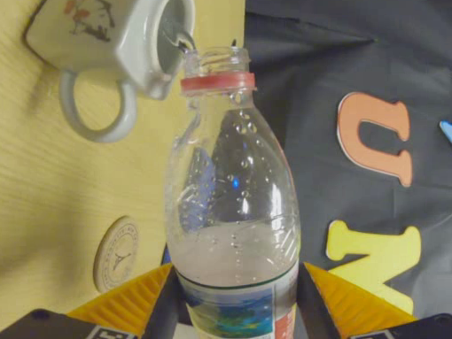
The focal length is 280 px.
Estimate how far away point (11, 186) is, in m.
0.149
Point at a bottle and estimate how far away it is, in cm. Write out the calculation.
Position in the image: (229, 185)
Opposite edges: (166, 214), (297, 210)
Size in the image = sqrt((297 - 166)^2 + (214 - 210)^2) = 131 px
Actual size: about 5.4 cm
Depth = focal length * actual size / size in the image = 280 * 5.4 / 131 = 11.5 cm
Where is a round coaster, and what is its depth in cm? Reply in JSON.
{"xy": [114, 260], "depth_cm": 33.3}
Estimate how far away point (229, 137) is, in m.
0.110
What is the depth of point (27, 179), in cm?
16.8
